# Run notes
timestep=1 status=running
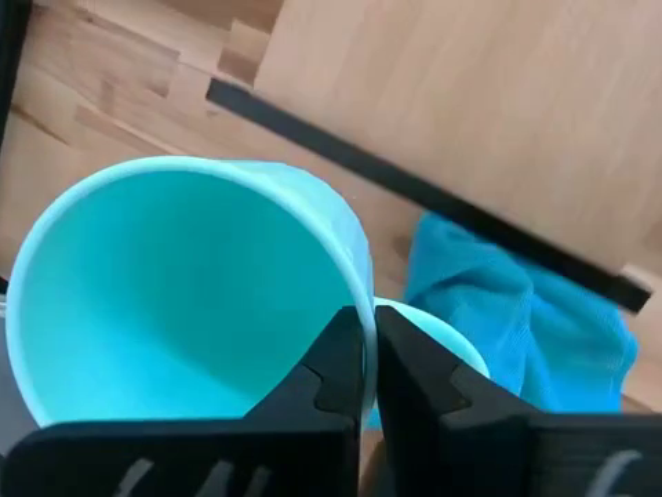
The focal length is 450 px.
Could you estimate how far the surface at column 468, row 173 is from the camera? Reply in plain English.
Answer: The estimated depth of the surface at column 468, row 173 from the camera is 13.7 inches.
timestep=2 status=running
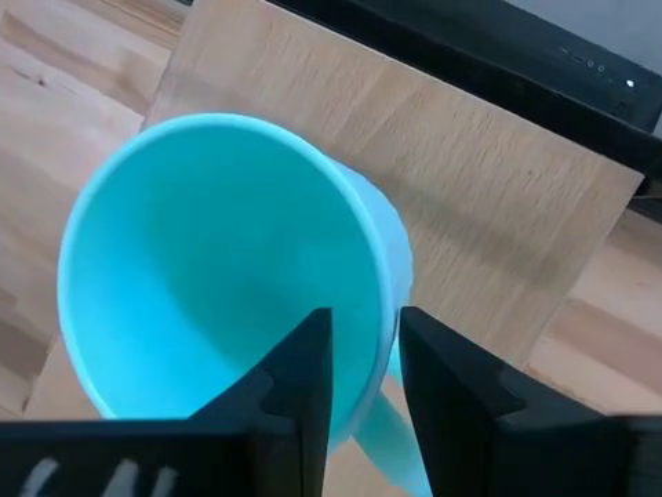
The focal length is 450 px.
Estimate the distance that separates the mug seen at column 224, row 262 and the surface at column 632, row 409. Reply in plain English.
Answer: The 3D distance between the mug seen at column 224, row 262 and the surface at column 632, row 409 comes to 11.9 inches.
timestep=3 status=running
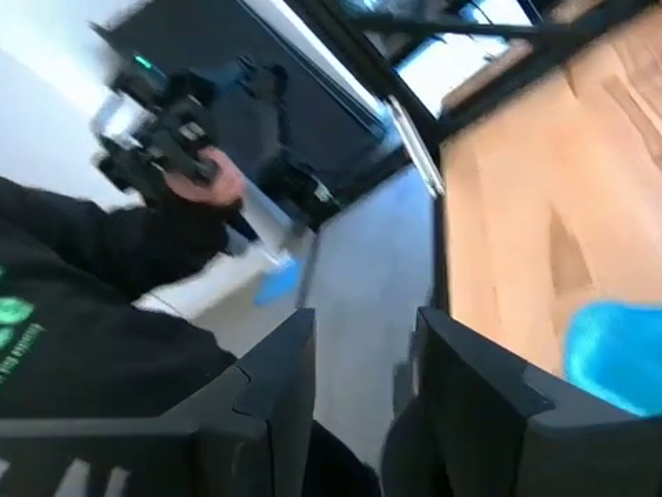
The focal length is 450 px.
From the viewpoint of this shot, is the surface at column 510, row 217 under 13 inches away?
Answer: no
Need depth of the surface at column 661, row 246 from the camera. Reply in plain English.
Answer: The camera sees the surface at column 661, row 246 at a depth of 13.5 inches.
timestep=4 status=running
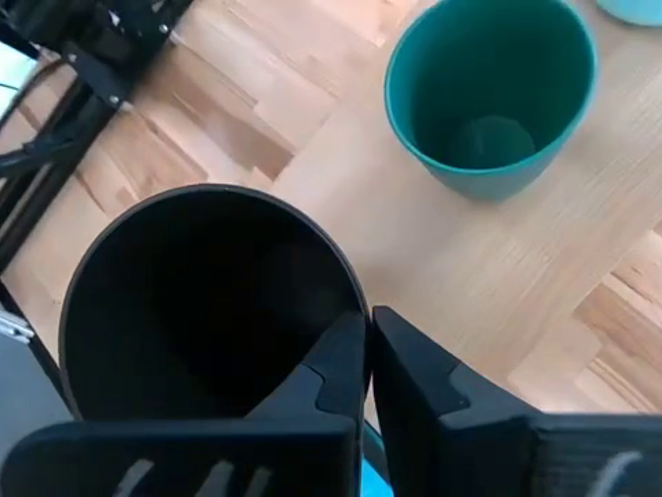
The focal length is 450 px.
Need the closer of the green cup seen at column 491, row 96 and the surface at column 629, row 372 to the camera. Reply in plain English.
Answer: Of the two, the green cup seen at column 491, row 96 and the surface at column 629, row 372, the one nearest the camera is the green cup seen at column 491, row 96.
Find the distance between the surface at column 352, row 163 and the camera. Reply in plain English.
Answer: The camera is separated from the surface at column 352, row 163 by 12.1 inches.
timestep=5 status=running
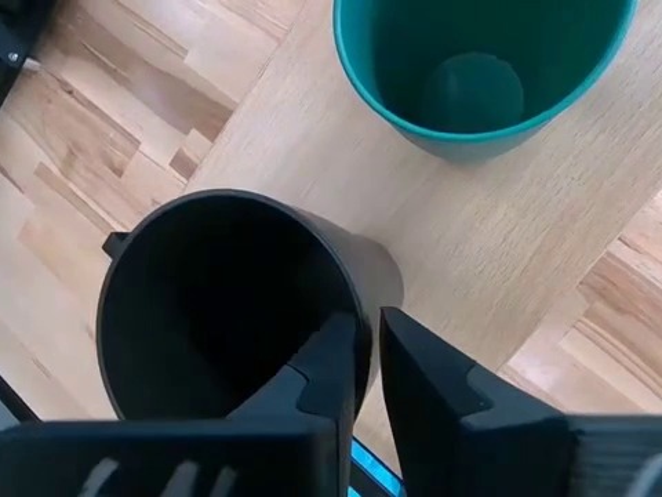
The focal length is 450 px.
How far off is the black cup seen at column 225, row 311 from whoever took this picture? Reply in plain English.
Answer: The black cup seen at column 225, row 311 sits 6.8 inches from the camera.
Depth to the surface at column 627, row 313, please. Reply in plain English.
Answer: The range from the camera to the surface at column 627, row 313 is 13.0 inches.
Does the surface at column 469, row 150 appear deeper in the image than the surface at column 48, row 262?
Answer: no
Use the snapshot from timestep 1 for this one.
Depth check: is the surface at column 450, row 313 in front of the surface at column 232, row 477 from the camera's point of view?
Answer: no
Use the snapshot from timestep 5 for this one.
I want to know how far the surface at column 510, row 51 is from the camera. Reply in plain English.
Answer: The camera sees the surface at column 510, row 51 at a depth of 8.3 inches.
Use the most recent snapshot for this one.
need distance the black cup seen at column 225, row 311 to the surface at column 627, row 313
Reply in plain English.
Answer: The Euclidean distance from the black cup seen at column 225, row 311 to the surface at column 627, row 313 measures 12.1 inches.
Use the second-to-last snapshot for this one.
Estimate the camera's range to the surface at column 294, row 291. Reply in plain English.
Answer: The surface at column 294, row 291 lies at roughly 6.4 inches from the camera.
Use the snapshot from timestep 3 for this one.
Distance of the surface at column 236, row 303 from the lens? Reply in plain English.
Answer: The surface at column 236, row 303 appears at a camera distance of 140.0 inches.
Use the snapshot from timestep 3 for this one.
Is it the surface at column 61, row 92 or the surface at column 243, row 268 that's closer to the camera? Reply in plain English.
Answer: Checking the surface at column 61, row 92 against the surface at column 243, row 268, the one with less depth is the surface at column 61, row 92.
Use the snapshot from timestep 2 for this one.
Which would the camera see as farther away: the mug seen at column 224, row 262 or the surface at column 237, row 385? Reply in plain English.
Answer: Of the mug seen at column 224, row 262 and the surface at column 237, row 385, the one with the larger depth is the mug seen at column 224, row 262.
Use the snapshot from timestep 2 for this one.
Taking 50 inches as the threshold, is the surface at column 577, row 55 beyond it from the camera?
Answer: no
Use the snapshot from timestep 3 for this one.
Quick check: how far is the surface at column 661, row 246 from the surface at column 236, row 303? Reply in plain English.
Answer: From the surface at column 661, row 246 to the surface at column 236, row 303 it is 133.7 inches.
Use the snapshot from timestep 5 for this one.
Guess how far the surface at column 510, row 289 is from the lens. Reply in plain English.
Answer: The camera is separated from the surface at column 510, row 289 by 8.5 inches.
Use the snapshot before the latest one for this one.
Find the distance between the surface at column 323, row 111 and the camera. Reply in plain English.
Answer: Seen from the camera, the surface at column 323, row 111 lies at a depth of 18.8 inches.
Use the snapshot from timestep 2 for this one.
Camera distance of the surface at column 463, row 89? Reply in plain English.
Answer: In camera coordinates, the surface at column 463, row 89 has a depth of 5.9 inches.
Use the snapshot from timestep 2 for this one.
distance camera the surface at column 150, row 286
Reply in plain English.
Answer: Along the camera's viewing axis, the surface at column 150, row 286 is 5.2 inches out.
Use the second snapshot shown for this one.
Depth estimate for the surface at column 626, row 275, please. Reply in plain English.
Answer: In camera coordinates, the surface at column 626, row 275 has a depth of 11.6 inches.
